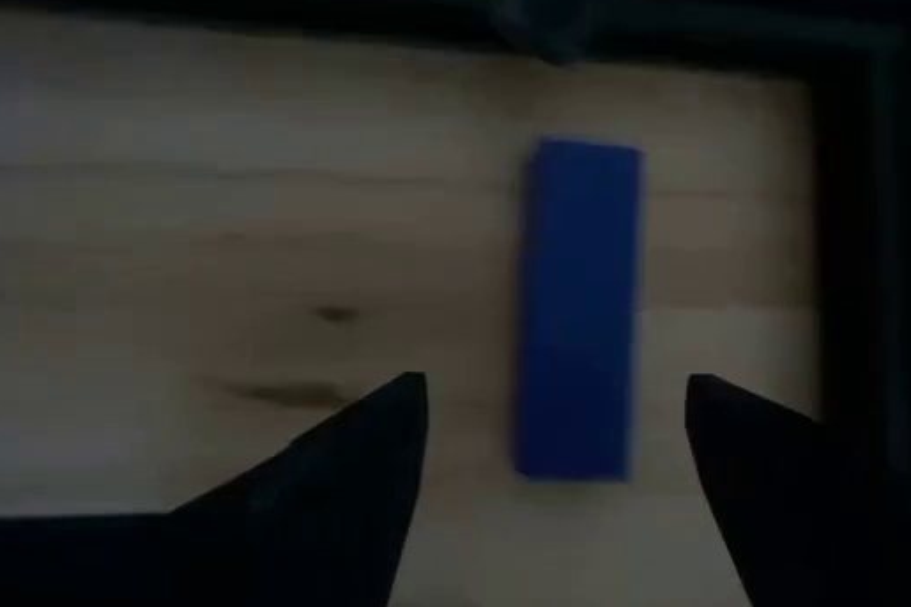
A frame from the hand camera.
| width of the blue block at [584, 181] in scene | 2.5 cm |
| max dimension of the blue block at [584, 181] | 7.3 cm |
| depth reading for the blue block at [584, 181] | 12.8 cm |
